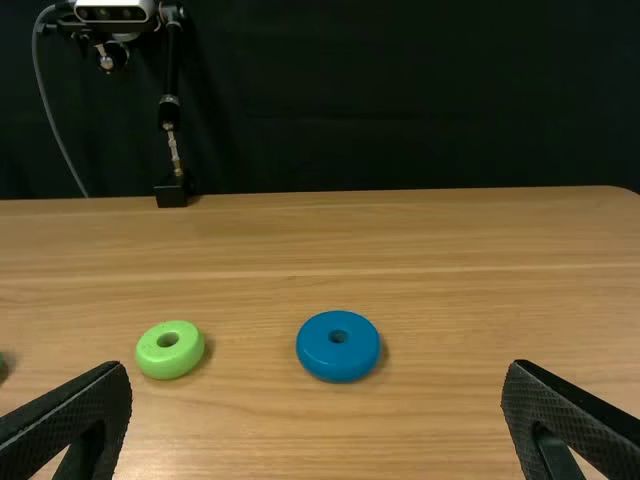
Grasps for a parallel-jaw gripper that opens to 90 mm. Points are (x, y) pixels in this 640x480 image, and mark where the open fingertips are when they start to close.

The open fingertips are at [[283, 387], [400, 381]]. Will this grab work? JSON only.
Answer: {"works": false, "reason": "slips"}

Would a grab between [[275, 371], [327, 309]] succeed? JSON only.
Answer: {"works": false, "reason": "slips"}

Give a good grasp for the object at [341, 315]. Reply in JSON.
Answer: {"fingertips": [[284, 350], [393, 352]]}

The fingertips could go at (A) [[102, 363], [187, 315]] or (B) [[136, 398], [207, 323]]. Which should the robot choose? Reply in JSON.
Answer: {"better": "B", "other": "slips"}

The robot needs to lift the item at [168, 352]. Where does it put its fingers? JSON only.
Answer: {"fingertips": [[125, 372], [216, 339]]}

